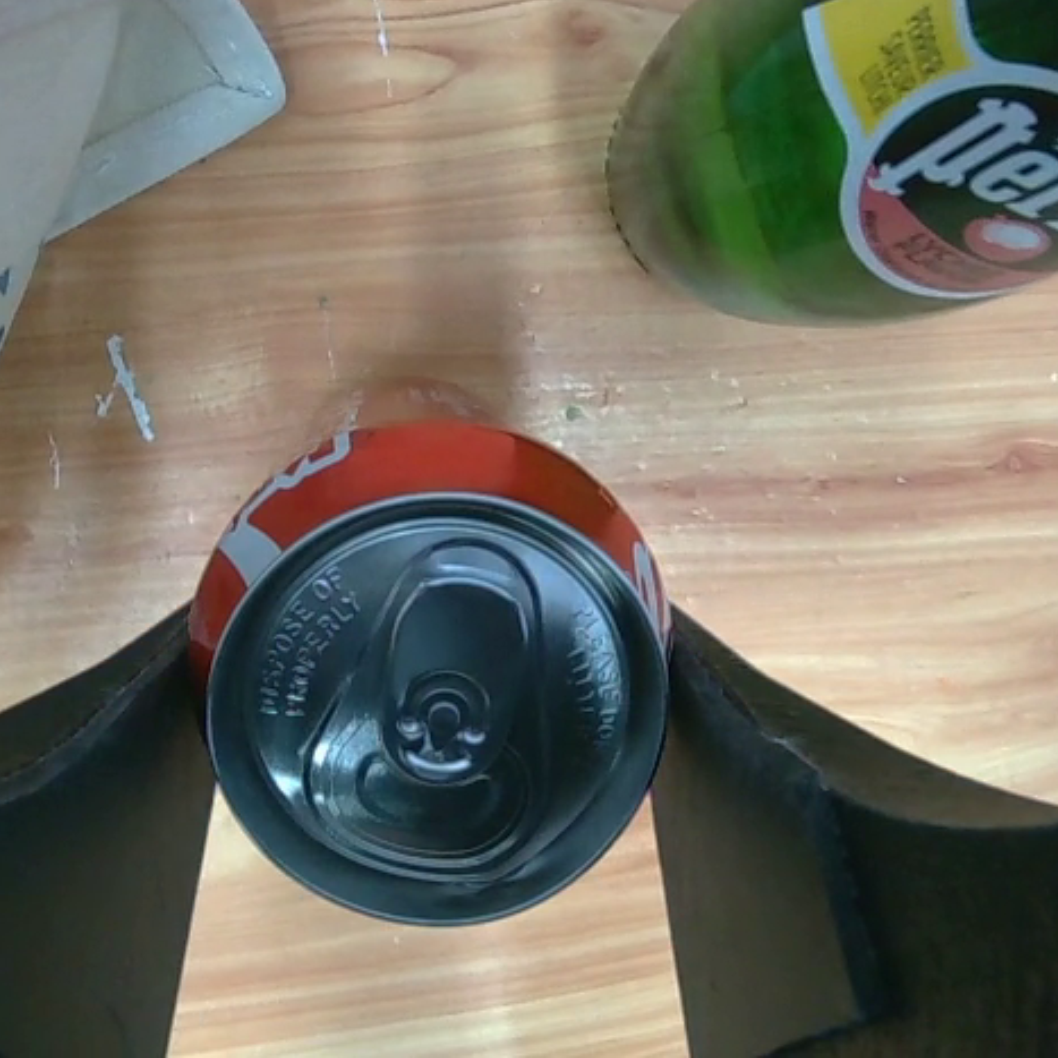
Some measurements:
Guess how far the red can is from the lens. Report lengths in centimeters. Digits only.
10
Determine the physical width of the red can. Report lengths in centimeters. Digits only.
6
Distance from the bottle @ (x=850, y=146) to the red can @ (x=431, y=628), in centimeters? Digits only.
8
